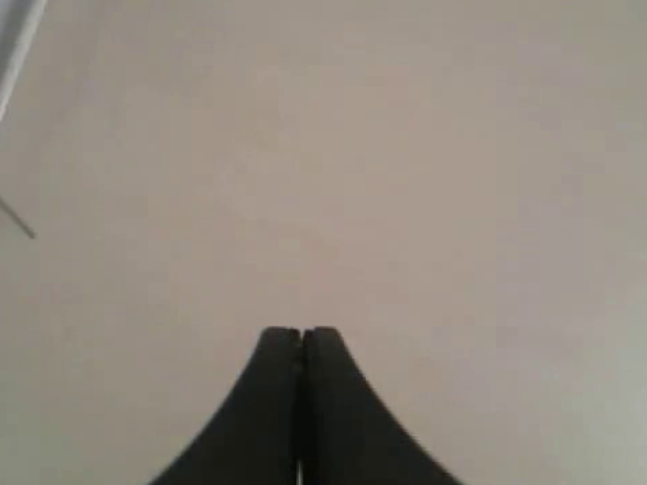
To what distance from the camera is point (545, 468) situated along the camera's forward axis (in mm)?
387

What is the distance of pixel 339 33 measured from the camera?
0.388 m

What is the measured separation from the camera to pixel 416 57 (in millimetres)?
394

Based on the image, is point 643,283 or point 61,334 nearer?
point 61,334

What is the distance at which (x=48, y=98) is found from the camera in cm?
35.8

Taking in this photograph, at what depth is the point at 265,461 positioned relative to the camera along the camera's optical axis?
0.077m

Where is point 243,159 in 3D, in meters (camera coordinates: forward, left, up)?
(0.373, 0.045, 0.047)

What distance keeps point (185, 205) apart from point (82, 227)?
0.056 metres

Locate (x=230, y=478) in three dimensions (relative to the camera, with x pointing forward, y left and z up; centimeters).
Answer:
(7.3, 1.0, -2.5)

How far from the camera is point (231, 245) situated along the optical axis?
1.207 ft

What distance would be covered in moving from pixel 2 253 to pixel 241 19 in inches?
7.24

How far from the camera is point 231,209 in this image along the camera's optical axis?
1.211 feet

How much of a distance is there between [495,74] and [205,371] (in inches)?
9.47

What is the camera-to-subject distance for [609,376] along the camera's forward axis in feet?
1.303

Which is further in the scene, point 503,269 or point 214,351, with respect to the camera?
point 503,269

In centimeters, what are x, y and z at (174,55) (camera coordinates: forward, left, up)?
(37.1, 8.4, 10.6)

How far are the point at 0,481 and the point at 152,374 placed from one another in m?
0.089

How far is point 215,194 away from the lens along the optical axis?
369 mm

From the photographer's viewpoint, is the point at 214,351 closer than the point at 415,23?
Yes

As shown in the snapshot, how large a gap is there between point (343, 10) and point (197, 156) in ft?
0.405

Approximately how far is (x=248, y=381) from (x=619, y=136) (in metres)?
0.375
